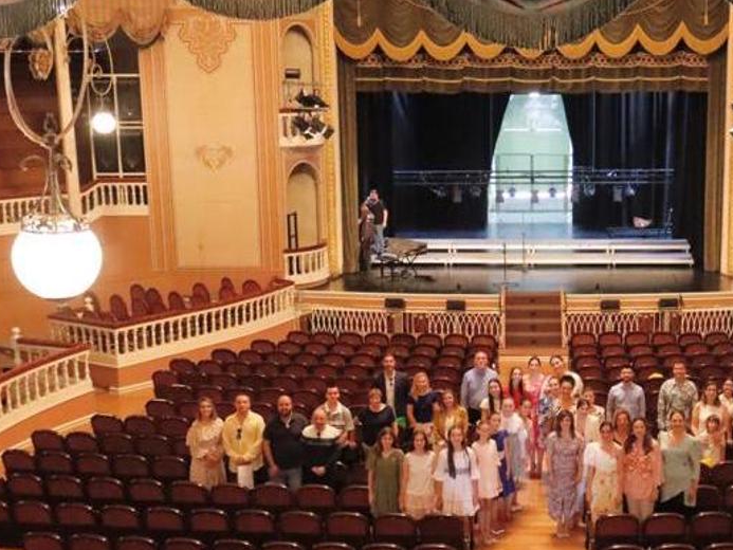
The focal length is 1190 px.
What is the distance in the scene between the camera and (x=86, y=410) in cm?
1454

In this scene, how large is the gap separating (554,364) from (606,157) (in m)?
13.5

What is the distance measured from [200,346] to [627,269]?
26.2ft

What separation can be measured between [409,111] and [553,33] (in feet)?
59.7

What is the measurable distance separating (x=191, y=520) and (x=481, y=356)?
11.0 ft

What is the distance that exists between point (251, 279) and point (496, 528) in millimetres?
9466

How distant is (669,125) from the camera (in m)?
23.0

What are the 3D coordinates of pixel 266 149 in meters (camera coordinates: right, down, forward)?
(-1.59, -1.99, 19.16)

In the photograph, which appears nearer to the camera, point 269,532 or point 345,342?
point 269,532

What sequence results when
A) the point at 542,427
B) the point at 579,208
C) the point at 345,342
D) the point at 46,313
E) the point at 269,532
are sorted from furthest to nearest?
the point at 579,208, the point at 46,313, the point at 345,342, the point at 542,427, the point at 269,532

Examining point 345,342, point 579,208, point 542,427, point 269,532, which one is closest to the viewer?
point 269,532

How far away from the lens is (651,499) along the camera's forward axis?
920cm

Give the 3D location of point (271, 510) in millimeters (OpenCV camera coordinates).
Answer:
(-747, 1857, 9504)

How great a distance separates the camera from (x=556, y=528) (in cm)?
1013

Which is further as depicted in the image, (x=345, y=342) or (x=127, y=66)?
(x=127, y=66)

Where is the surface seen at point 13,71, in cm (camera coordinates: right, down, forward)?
(-595, -344, 2069)

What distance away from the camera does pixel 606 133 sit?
79.8ft

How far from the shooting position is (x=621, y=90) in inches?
796

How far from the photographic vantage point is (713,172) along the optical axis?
2023 centimetres

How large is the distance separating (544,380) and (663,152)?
13246 millimetres

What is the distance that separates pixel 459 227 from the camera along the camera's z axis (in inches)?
949

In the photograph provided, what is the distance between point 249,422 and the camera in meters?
10.3

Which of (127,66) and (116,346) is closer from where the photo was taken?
(116,346)
